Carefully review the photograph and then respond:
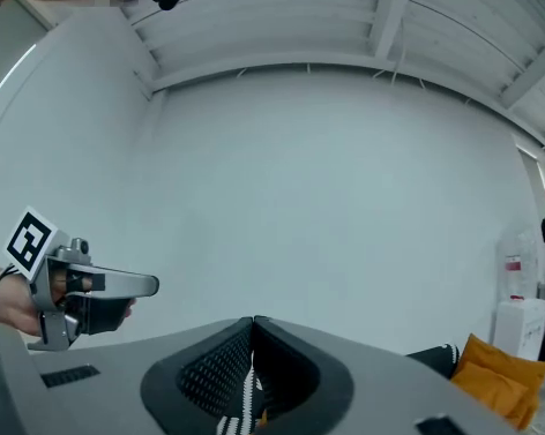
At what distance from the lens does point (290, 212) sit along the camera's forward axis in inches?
38.40

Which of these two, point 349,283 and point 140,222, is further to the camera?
point 140,222

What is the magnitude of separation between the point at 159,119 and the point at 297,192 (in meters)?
1.34

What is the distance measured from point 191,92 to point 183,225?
1228 millimetres

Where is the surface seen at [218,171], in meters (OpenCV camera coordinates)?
(-0.340, -0.300, 1.071)

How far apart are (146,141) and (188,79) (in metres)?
0.69

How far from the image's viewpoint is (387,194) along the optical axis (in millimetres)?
966

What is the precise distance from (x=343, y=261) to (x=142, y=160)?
60.46 inches

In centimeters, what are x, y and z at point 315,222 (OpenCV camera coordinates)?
(23.9, 2.4, 95.3)

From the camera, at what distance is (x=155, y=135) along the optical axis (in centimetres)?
120.3

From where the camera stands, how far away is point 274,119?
1145mm

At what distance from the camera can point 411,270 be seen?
2.767 ft

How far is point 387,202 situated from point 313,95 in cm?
93.8

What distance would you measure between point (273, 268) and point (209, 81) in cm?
167.0

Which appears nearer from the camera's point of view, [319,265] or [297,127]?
[319,265]

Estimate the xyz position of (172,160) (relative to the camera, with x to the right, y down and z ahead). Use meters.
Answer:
(-0.713, -0.421, 1.122)

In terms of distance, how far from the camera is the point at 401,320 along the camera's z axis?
0.78 metres

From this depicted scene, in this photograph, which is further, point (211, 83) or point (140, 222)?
point (211, 83)

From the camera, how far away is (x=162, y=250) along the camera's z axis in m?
0.96

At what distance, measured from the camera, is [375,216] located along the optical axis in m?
0.94

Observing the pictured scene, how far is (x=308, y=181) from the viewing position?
101.4 centimetres
